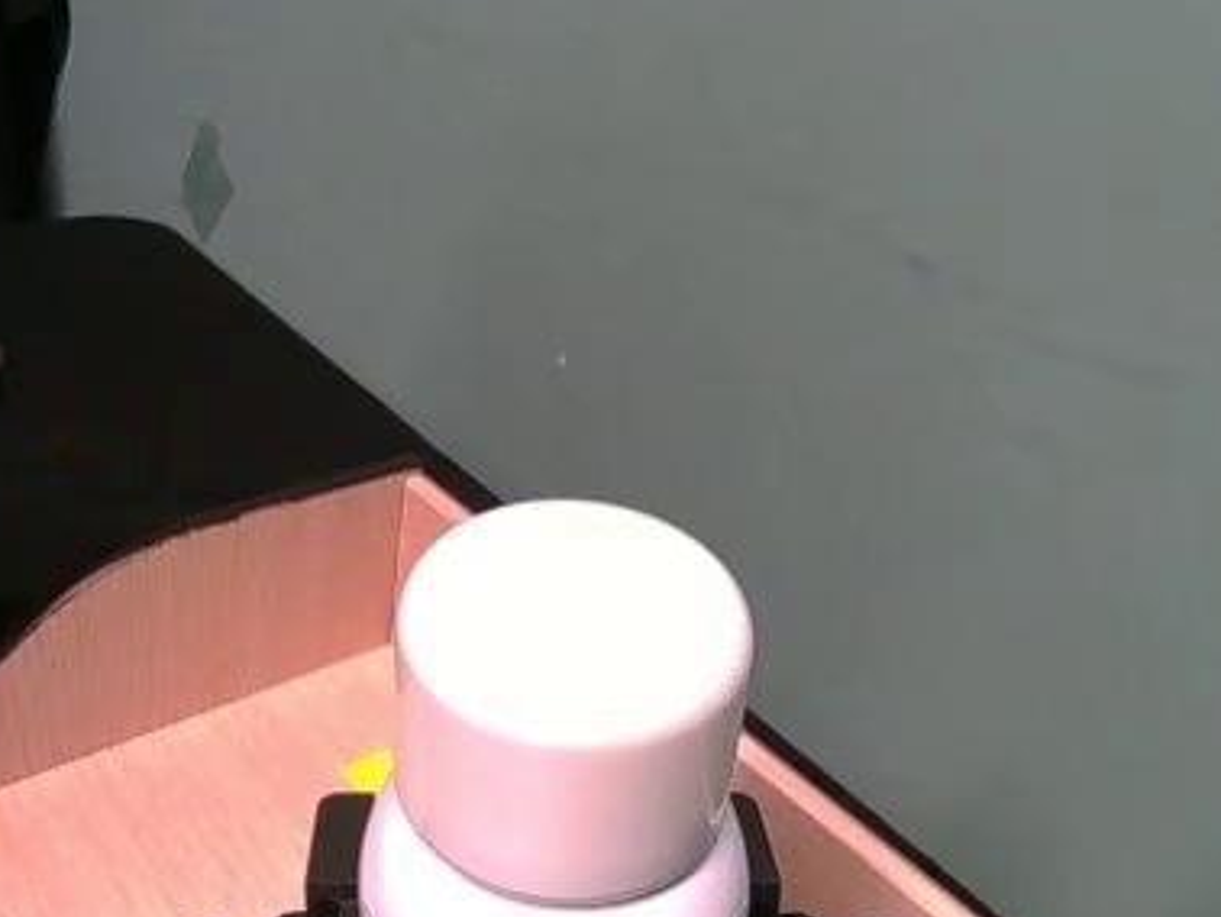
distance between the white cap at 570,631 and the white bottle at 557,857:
0.018 meters
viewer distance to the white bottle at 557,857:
0.101 meters
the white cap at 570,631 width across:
0.028 meters
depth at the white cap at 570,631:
0.104 meters
